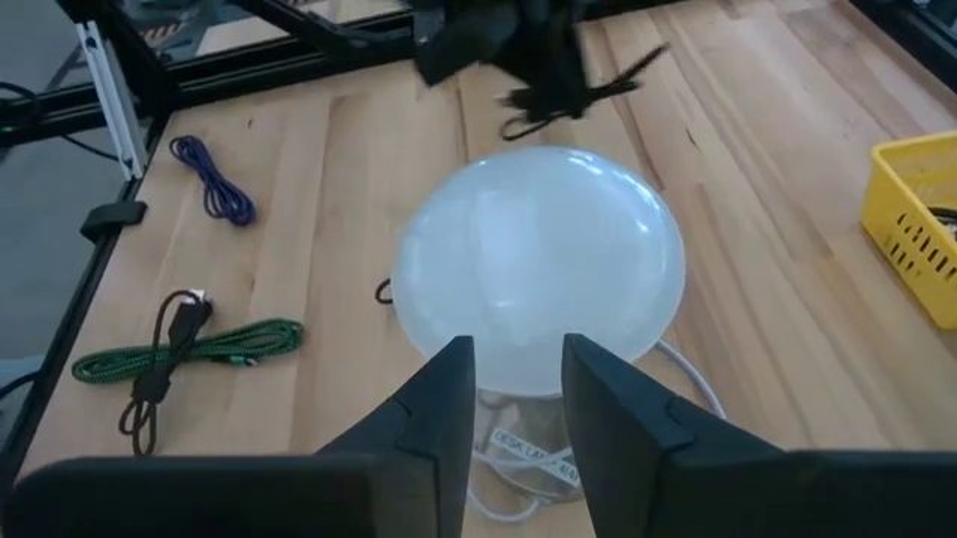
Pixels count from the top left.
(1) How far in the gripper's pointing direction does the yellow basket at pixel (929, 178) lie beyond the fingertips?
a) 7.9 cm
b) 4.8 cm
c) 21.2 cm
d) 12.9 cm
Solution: c)
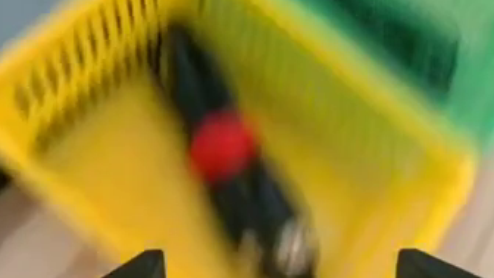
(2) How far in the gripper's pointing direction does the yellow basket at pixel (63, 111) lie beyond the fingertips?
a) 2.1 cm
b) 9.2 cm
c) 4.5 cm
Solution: b)
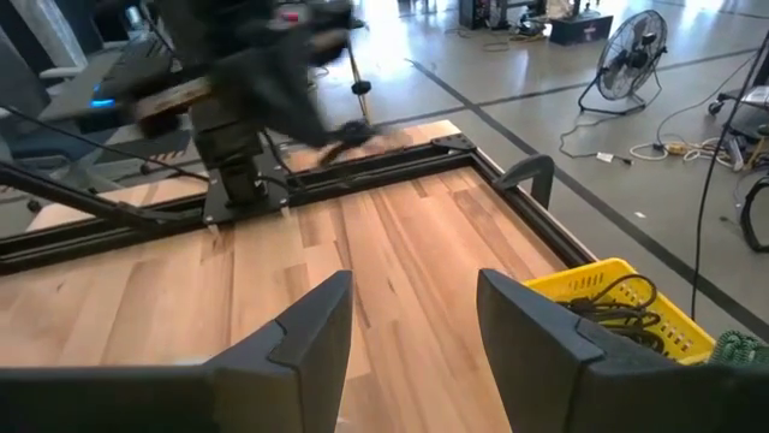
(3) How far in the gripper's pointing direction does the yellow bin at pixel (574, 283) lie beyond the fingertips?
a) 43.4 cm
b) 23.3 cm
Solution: b)
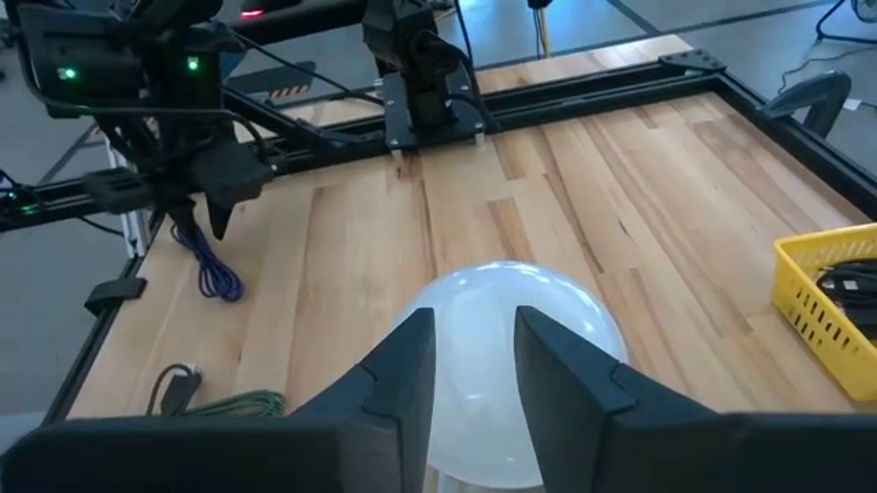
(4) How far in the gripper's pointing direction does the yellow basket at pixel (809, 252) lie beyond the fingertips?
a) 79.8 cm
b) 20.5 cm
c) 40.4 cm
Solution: b)
